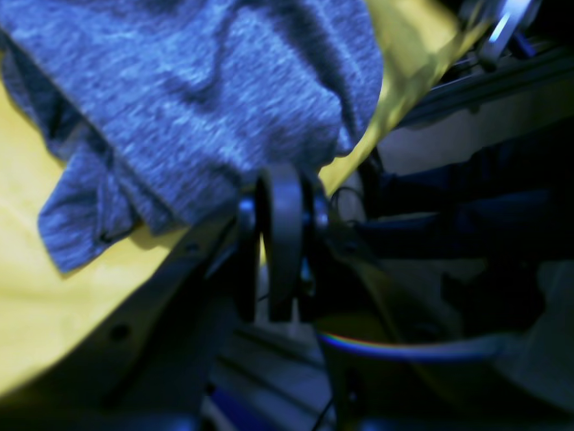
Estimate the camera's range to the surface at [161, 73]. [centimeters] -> Approximately 14 cm.
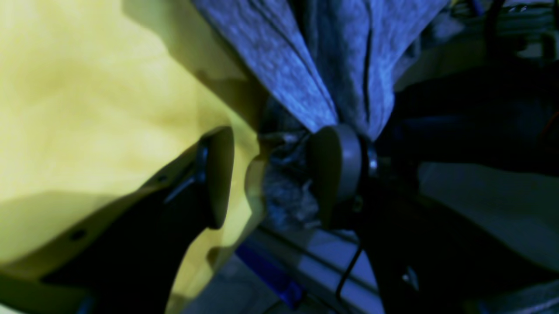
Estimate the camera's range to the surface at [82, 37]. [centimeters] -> Approximately 7 cm.
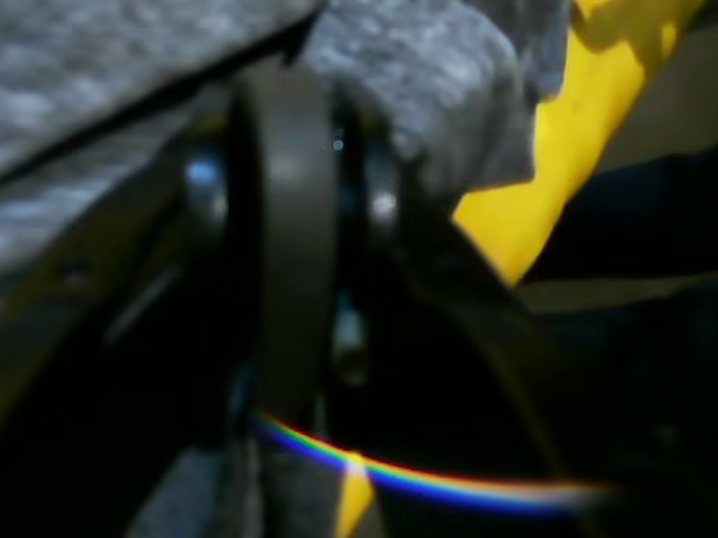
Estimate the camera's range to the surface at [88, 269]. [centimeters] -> Approximately 8 cm.
